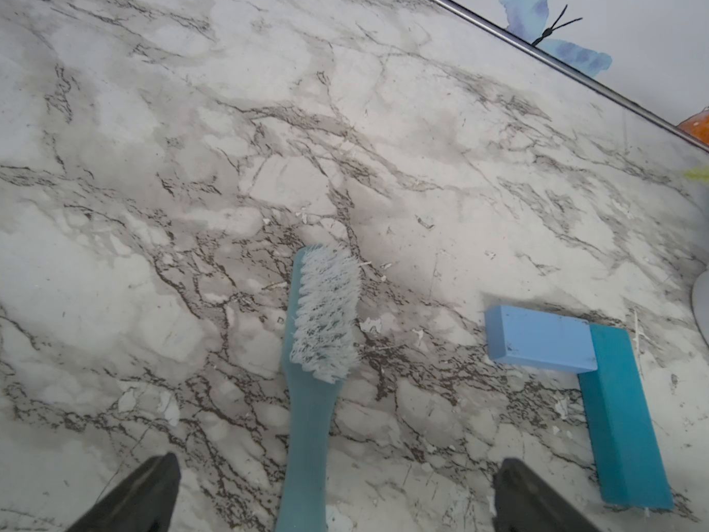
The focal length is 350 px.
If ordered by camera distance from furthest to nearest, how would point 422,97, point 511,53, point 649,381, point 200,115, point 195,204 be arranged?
1. point 511,53
2. point 422,97
3. point 649,381
4. point 200,115
5. point 195,204

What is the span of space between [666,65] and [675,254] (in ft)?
0.65

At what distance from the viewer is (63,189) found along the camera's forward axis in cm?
17.3

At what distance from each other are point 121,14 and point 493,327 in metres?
0.31

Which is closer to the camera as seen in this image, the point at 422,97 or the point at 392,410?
the point at 392,410

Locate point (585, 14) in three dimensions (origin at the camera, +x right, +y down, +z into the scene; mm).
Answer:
(220, -226, 356)

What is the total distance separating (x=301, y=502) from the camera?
0.15m

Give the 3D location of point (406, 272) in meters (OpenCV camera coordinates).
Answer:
(0.031, 0.004, 0.216)

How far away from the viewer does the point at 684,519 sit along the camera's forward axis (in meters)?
0.21

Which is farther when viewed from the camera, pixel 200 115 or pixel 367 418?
pixel 200 115

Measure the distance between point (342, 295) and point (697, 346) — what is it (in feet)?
0.87

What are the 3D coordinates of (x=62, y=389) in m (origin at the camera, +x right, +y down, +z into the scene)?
(-0.127, 0.050, 0.141)

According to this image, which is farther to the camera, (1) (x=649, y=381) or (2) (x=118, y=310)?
(1) (x=649, y=381)

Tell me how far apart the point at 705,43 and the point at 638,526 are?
39.6cm

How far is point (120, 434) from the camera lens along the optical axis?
0.14 meters

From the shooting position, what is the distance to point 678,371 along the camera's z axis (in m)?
0.25

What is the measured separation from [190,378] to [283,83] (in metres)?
0.20

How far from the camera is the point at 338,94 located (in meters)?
0.26

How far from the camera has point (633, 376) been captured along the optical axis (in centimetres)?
21.4

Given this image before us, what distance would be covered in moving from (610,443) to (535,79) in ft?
0.97

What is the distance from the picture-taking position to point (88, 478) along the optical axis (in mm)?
132

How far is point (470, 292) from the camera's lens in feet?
0.74

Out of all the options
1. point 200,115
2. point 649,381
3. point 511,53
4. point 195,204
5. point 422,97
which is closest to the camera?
point 195,204
